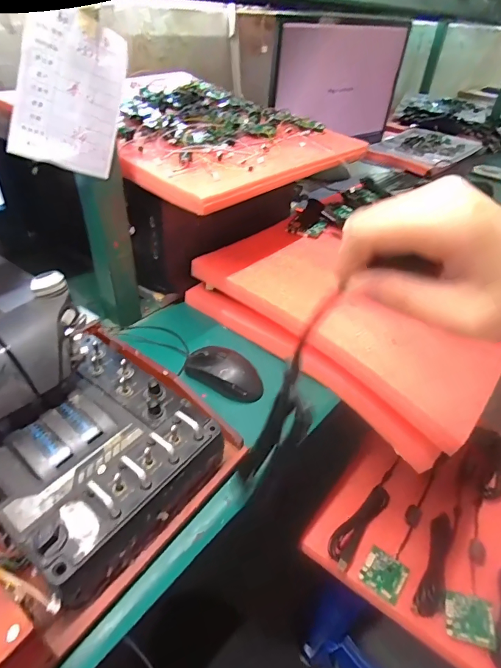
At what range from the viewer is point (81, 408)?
396 millimetres

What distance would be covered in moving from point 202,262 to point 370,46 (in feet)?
2.875

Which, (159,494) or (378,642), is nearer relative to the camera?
(159,494)

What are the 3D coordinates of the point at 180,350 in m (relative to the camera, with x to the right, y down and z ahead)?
(-0.101, 0.024, 0.576)

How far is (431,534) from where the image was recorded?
0.608 m

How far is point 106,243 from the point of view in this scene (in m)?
0.529

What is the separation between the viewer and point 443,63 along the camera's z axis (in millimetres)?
2060

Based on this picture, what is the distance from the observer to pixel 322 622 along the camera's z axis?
0.869 metres

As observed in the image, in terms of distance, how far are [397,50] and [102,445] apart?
1202 mm

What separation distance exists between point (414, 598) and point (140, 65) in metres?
1.115

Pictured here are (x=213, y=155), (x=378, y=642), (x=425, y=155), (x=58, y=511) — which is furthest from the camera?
(x=425, y=155)

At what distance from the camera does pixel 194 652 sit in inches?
24.36

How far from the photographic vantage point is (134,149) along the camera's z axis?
544 mm

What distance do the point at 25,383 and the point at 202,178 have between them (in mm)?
310

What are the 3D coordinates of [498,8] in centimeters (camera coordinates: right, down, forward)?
(69.8, -91.5, 113.5)

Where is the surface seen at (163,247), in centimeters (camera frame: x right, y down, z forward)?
(-13.0, -12.9, 59.9)

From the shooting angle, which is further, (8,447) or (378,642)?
(378,642)

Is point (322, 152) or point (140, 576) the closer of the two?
point (140, 576)

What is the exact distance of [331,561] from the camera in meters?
0.584

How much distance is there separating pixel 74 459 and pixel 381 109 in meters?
1.213

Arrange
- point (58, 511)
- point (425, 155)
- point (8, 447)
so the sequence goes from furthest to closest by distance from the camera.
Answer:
point (425, 155)
point (8, 447)
point (58, 511)

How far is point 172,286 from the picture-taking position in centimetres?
64.4

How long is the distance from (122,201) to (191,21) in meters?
0.695
